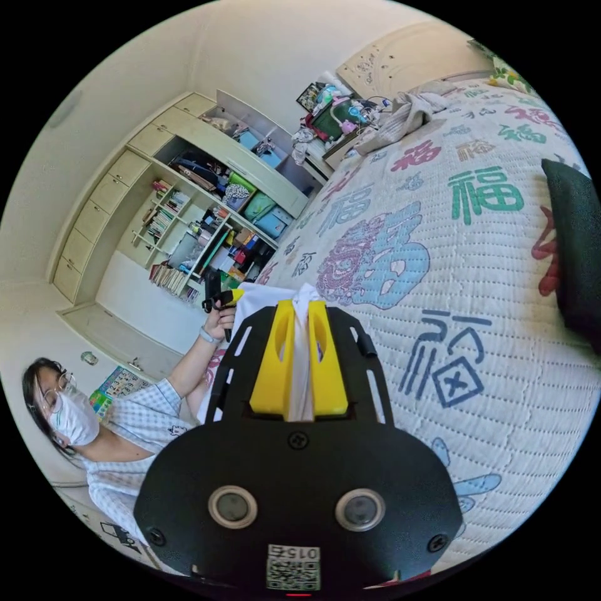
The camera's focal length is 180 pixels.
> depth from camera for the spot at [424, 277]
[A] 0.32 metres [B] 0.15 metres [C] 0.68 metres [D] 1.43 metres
B
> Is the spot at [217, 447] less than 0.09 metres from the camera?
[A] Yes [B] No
A
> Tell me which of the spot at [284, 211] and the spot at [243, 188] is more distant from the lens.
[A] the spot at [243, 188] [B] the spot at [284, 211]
B
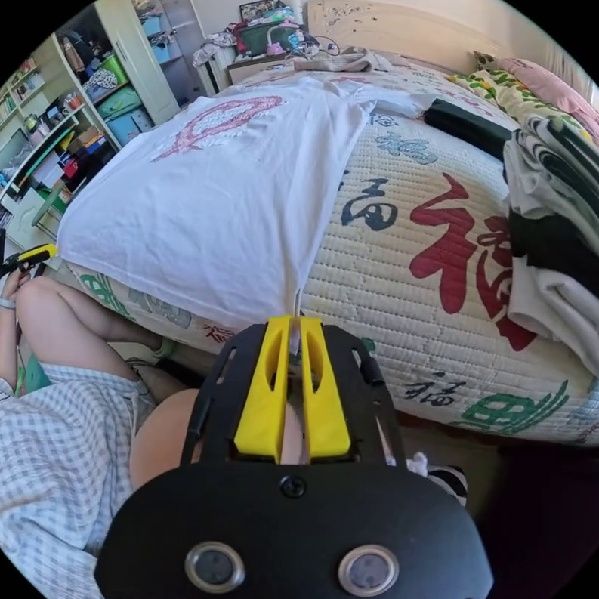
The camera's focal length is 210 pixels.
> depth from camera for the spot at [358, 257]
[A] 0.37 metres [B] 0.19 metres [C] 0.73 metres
B
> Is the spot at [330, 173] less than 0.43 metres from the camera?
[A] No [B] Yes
B
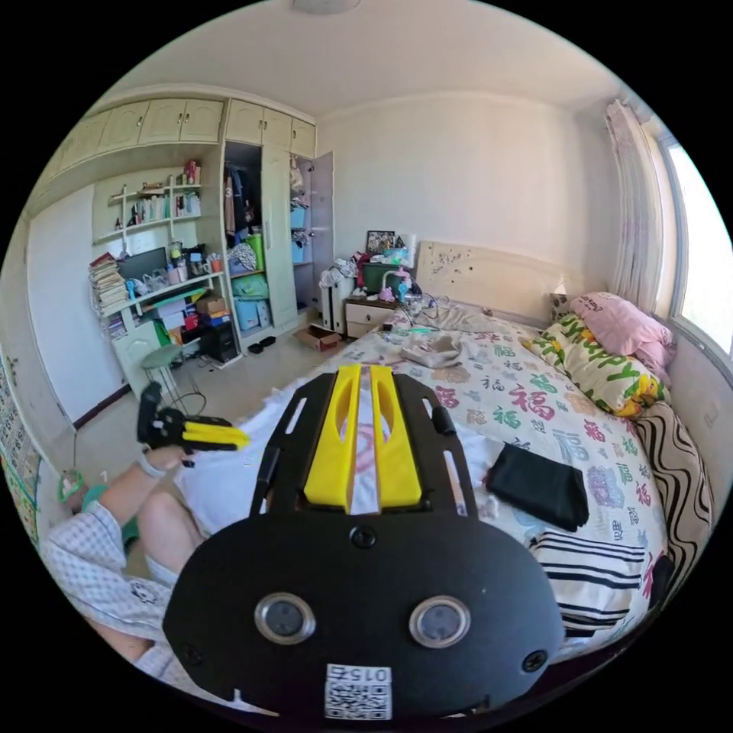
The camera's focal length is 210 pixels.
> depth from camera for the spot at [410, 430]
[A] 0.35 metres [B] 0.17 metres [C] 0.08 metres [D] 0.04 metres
C
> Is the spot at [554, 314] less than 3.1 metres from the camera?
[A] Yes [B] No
A
